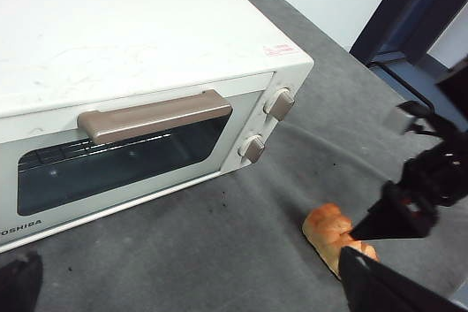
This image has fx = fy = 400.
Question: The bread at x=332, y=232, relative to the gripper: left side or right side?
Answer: I'd say right.

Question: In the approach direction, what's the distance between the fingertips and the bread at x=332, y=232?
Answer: 330 millimeters along the approach axis.

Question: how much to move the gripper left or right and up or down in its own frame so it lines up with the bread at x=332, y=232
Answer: Shift 172 millimeters to the right and 182 millimeters down.

